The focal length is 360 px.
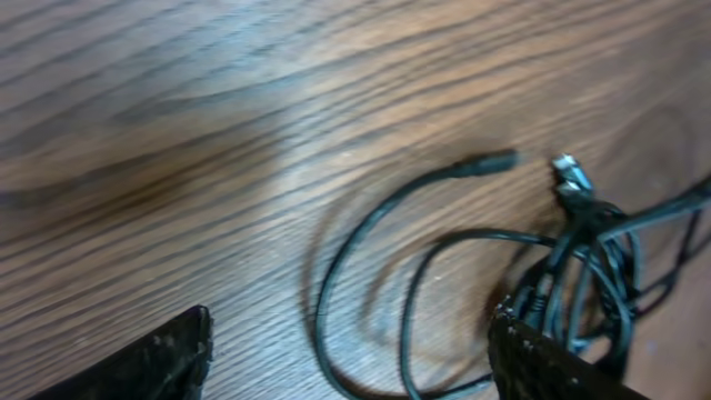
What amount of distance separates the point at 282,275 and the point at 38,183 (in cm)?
8.6

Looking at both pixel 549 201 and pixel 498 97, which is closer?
pixel 498 97

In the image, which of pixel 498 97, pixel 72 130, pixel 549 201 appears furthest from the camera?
pixel 549 201

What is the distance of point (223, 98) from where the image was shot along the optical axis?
12.6 centimetres

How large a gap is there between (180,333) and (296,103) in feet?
0.290

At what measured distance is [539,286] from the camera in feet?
0.570

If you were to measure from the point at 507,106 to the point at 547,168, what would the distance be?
0.042 meters

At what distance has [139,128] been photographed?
11.9cm

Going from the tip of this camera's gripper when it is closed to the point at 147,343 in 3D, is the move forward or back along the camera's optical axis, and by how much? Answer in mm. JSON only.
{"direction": "back", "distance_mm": 26}

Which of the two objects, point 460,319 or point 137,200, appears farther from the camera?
point 460,319

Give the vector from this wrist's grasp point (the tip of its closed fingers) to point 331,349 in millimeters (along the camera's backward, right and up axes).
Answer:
(-67, -10, -33)

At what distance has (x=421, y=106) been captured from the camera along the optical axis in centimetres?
15.3

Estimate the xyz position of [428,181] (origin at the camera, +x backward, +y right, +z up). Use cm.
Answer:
(-16.0, 3.2, 0.9)

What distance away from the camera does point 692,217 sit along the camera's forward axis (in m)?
0.238

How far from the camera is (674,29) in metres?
0.197

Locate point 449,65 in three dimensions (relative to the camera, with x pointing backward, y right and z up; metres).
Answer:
(-0.154, 0.040, 0.058)

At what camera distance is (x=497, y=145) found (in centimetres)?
17.1

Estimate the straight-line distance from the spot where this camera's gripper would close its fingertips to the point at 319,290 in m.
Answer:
0.061

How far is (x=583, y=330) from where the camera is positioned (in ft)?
0.718

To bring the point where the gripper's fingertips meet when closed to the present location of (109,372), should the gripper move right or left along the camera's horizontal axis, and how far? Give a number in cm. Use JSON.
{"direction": "left", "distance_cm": 4.0}

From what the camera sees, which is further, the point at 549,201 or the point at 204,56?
the point at 549,201

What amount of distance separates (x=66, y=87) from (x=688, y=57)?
11.80 inches

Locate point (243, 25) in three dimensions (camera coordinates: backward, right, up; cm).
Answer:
(-12.4, -3.9, 6.1)

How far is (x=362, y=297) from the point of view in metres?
0.162

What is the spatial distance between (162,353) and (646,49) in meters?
0.256

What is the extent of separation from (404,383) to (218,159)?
13.6 centimetres

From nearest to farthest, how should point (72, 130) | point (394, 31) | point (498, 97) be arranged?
point (72, 130) → point (394, 31) → point (498, 97)
